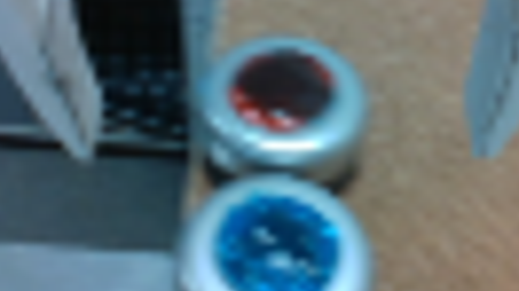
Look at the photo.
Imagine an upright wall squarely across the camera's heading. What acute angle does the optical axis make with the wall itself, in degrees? 38 degrees.
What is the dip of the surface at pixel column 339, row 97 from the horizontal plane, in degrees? 8 degrees.
